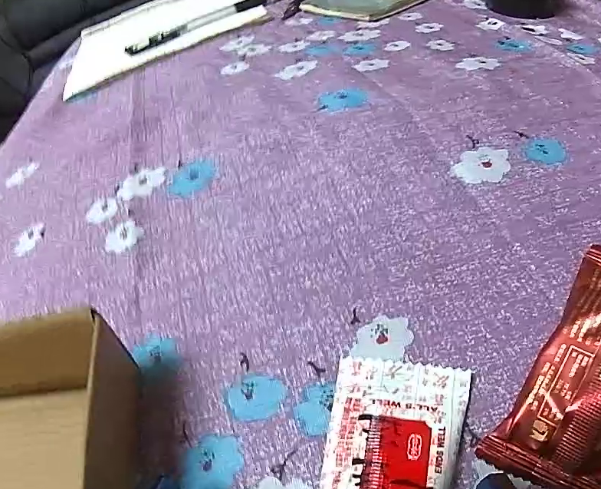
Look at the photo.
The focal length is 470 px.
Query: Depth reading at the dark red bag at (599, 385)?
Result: 9.7 centimetres
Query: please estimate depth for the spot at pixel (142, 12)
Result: 47.3 centimetres
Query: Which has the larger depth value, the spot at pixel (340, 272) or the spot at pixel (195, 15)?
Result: The spot at pixel (195, 15)
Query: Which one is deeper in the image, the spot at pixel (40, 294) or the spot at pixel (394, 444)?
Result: The spot at pixel (40, 294)
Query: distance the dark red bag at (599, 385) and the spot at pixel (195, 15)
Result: 44.6 centimetres
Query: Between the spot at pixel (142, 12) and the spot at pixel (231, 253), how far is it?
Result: 42.7 centimetres
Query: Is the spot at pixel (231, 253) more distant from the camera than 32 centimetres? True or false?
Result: False
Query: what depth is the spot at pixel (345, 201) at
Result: 19.0 centimetres
